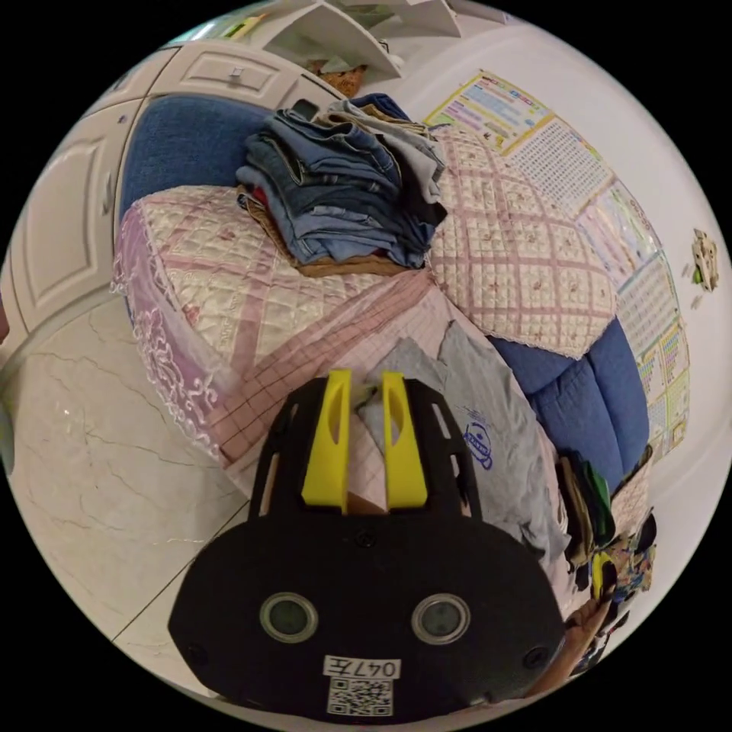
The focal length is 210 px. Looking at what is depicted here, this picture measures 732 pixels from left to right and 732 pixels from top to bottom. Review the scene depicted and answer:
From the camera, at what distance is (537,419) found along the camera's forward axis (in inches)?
46.64

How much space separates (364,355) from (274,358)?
7.61 inches

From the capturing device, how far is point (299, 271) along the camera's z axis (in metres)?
0.545

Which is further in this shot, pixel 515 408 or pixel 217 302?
pixel 515 408

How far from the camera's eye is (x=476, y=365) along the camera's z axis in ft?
2.811

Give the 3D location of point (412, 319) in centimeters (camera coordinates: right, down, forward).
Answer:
(14.6, -18.7, 71.8)

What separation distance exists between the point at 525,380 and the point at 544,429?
41.4 centimetres

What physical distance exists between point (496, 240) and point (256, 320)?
3.926ft

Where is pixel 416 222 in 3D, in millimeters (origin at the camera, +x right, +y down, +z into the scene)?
(181, -596, 710)

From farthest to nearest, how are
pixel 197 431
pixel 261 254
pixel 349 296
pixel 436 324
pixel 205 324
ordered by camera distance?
pixel 436 324
pixel 349 296
pixel 261 254
pixel 205 324
pixel 197 431

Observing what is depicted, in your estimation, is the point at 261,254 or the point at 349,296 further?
the point at 349,296

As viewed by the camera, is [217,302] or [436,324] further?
[436,324]

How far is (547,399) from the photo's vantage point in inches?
44.24

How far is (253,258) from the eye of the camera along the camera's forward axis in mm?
445

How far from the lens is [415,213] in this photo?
653mm

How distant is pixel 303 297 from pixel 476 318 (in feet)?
3.186

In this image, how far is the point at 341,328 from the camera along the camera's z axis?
1.566 ft

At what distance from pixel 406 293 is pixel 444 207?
0.642 meters

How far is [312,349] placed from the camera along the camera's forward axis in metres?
0.398

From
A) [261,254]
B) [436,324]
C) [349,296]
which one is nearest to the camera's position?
[261,254]

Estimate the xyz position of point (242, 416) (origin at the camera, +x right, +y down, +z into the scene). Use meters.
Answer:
(-0.185, 0.062, 0.276)

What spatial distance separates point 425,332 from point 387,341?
244 millimetres

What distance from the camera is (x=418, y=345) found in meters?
0.644
